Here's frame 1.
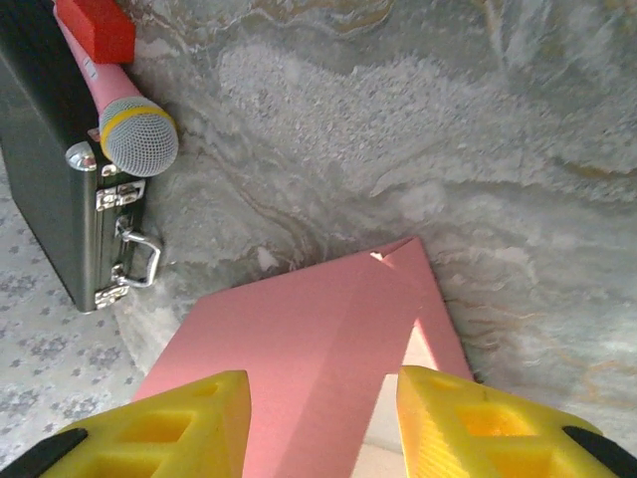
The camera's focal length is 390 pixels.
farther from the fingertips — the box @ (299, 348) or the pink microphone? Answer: The pink microphone.
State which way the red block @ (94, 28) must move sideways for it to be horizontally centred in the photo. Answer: Right.
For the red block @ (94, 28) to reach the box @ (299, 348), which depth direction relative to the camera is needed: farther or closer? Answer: Closer.
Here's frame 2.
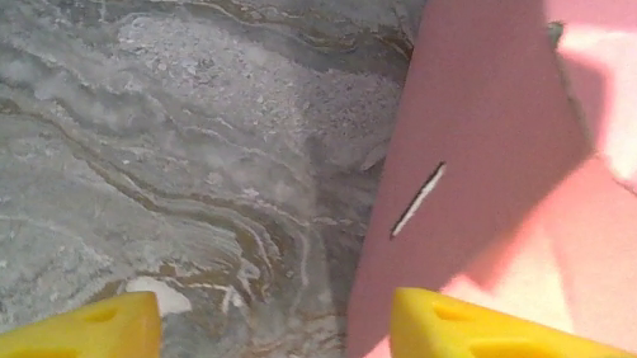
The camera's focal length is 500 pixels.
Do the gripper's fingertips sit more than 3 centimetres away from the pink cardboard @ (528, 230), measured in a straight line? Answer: Yes.
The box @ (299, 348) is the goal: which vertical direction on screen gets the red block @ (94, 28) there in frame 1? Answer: Down.
